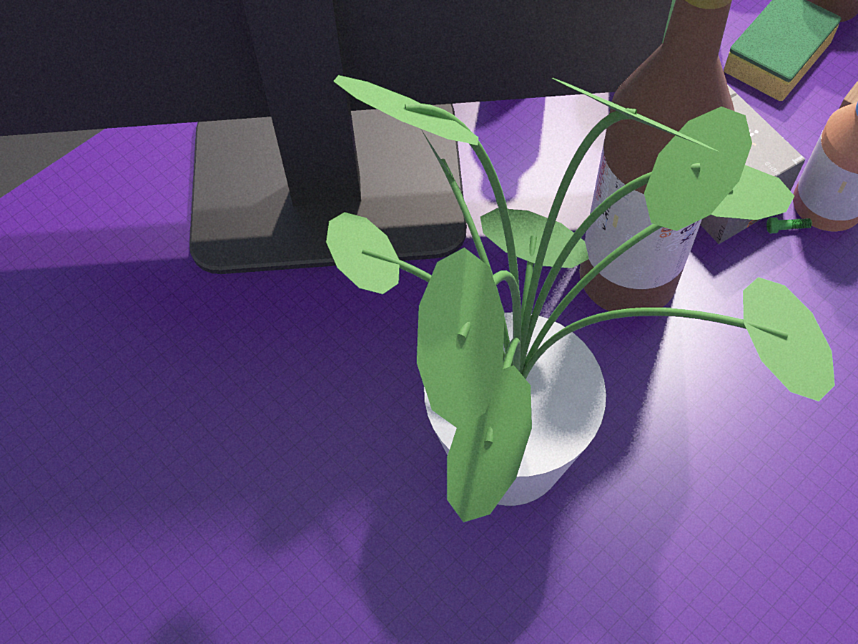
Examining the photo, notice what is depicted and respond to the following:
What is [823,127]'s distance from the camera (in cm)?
84.6

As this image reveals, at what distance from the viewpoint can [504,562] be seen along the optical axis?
26.46 inches

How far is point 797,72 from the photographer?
2.758 feet

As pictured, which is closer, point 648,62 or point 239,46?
point 648,62

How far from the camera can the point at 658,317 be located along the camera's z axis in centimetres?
76.1

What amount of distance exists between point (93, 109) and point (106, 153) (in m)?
0.124

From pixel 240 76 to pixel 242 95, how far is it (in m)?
0.019

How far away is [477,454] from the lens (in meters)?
0.431

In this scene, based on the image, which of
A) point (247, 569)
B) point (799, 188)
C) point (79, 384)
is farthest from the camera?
point (799, 188)

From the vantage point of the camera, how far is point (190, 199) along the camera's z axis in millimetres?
826

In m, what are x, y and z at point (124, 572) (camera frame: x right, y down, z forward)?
(-0.204, 0.168, 0.676)

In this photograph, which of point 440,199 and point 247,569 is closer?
point 247,569

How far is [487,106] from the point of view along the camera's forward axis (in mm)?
867

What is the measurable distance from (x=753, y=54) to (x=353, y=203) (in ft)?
1.184

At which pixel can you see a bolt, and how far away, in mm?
(786,224), 787 mm

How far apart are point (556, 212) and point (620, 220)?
0.755 ft

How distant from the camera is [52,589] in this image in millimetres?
672

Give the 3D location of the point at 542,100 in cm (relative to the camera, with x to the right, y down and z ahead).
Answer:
(9.8, -19.1, 86.8)
